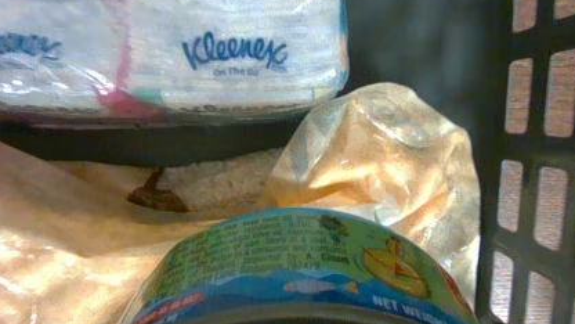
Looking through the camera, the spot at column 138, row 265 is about 16.0 centimeters away.
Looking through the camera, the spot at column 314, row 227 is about 8.2 centimeters away.
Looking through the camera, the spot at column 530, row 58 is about 14.1 centimeters away.
